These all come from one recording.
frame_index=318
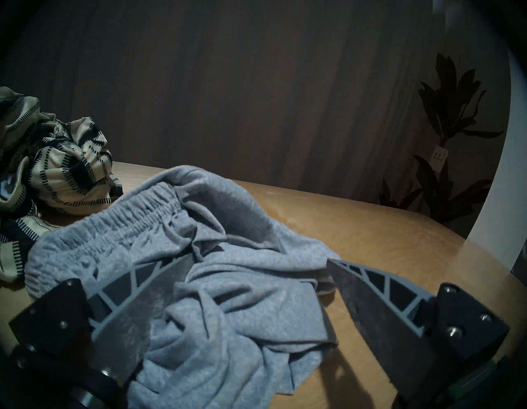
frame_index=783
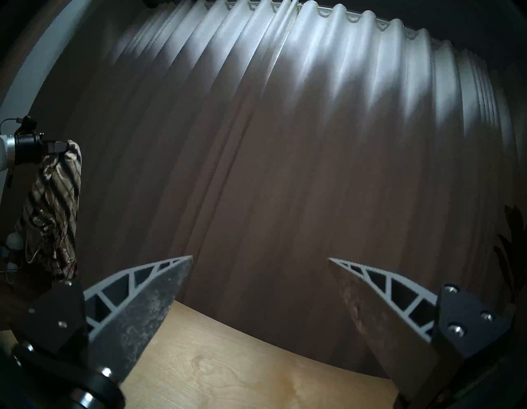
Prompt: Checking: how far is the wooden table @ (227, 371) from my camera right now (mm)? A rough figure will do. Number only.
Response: 359

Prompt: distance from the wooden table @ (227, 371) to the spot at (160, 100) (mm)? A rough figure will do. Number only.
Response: 1606

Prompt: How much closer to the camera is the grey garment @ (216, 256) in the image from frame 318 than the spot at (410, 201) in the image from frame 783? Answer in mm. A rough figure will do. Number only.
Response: 838

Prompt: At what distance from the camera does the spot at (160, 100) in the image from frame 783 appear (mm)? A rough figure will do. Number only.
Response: 1346

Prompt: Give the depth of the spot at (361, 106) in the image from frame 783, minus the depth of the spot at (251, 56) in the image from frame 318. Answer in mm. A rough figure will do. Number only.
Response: 372

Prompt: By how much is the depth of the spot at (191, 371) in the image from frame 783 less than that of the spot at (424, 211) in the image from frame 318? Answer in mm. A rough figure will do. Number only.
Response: 660

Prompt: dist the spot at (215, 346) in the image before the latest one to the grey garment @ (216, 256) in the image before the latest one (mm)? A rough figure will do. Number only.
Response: 50

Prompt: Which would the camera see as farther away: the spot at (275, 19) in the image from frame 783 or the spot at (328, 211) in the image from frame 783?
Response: spot at (275, 19) in the image from frame 783

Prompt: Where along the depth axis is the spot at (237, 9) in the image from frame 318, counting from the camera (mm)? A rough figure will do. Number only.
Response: 665

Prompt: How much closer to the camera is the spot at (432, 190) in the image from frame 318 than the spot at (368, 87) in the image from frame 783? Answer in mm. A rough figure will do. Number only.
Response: 248

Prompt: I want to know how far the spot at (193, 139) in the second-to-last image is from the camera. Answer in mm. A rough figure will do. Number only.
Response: 831

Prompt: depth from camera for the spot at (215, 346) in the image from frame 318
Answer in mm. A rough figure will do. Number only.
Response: 74

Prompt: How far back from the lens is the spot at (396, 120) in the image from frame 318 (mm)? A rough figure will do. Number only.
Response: 1060

